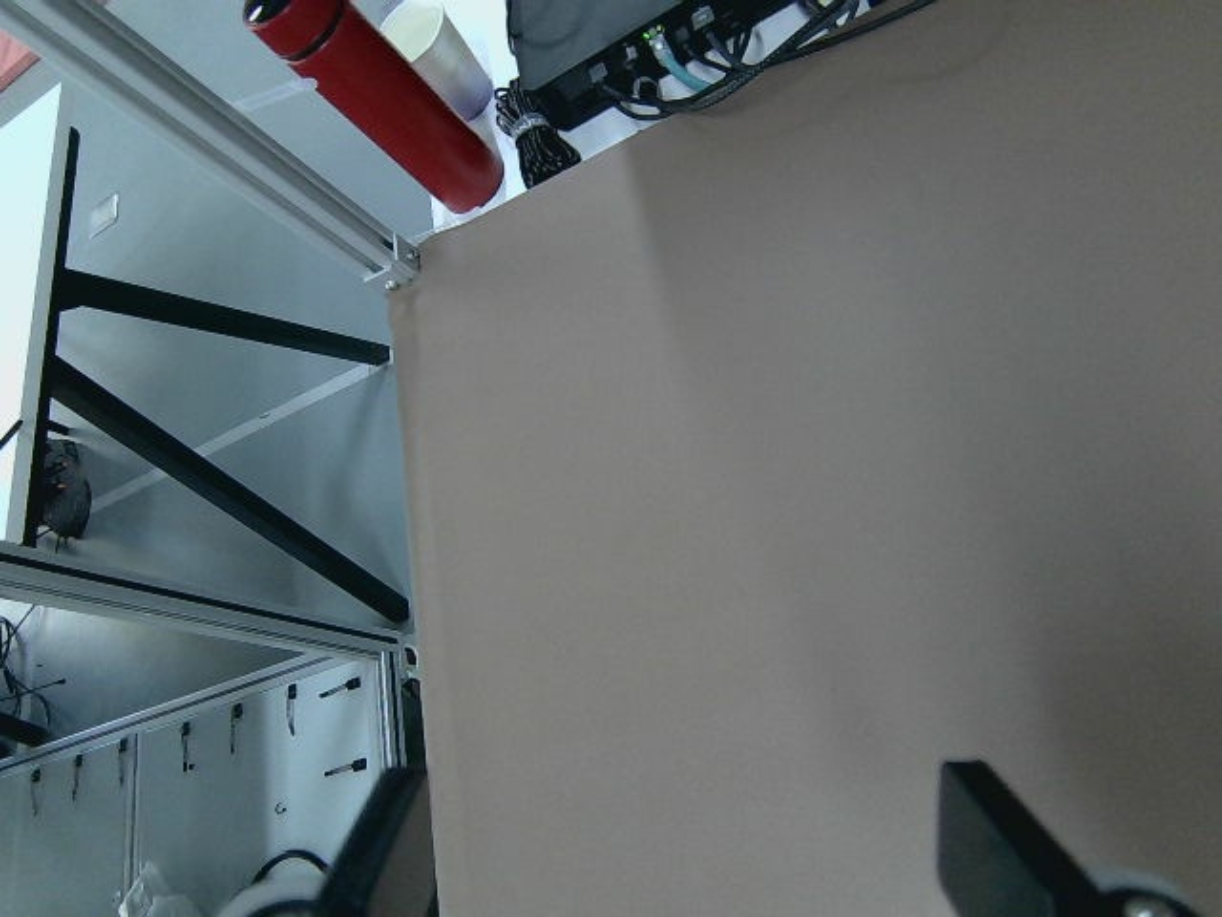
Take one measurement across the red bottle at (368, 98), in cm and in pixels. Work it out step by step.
Real span ≈ 5.8 cm
Opposite edges: (349, 120), (403, 61)
Span in pixels = √((403 − 349)² + (120 − 61)²) = 80 px
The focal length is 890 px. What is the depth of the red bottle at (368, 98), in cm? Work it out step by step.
Depth = focal length × real span / span in pixels = 890 × 5.8 / 80 = 64.5 cm
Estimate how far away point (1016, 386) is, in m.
0.452
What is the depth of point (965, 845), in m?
0.124
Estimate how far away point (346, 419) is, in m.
1.944
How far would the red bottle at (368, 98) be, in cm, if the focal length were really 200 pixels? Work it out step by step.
Depth = focal length × real span / span in pixels = 200 × 5.8 / 80 = 14.5 cm
